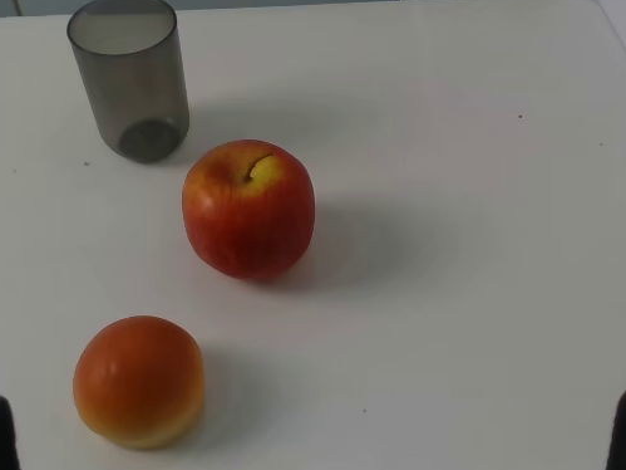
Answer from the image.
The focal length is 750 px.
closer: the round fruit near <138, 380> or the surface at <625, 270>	The round fruit near <138, 380>.
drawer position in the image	Can't see any drawer.
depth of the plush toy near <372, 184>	Not in the image.
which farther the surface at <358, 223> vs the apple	The surface at <358, 223>.
